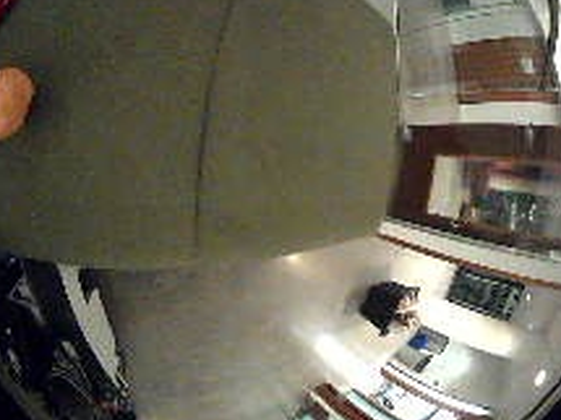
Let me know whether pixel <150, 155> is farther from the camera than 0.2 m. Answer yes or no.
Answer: Yes.
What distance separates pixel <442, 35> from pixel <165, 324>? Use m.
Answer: 2.739
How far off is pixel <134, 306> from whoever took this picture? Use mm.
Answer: 691
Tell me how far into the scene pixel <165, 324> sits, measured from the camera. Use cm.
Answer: 78.6
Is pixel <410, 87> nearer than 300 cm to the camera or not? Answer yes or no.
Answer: Yes.
